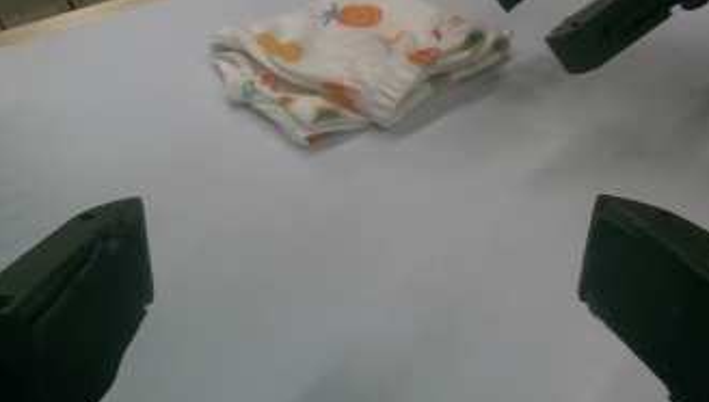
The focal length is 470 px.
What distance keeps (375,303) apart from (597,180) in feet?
0.393

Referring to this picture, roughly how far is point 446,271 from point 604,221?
9.3 cm

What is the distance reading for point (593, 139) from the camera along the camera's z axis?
9.33 inches

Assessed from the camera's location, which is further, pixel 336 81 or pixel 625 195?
pixel 336 81

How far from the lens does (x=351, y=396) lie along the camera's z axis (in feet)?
0.475

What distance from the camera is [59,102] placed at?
0.266m

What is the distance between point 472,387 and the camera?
147mm

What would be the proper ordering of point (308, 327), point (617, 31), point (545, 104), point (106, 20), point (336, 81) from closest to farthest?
1. point (308, 327)
2. point (617, 31)
3. point (336, 81)
4. point (545, 104)
5. point (106, 20)

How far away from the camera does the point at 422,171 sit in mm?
220

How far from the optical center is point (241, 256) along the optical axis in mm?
183

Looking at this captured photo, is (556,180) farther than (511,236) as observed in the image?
Yes

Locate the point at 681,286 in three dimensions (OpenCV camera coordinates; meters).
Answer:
(0.049, 0.013, 0.075)

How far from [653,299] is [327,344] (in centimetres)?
10.1

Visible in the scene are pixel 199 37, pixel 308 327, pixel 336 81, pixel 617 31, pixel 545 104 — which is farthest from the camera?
pixel 199 37

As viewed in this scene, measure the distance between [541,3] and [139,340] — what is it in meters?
0.354

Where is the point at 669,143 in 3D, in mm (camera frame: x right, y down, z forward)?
(150, -28, 235)

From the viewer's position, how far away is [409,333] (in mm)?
161

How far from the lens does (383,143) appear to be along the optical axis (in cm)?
23.5

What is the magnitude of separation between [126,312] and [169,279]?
4.00 inches

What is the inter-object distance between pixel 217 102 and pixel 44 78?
12.6cm

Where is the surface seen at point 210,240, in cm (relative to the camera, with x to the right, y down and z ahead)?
(-5.9, 1.6, 18.9)

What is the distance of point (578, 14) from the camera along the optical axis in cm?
19.1

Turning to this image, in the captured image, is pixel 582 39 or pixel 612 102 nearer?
pixel 582 39
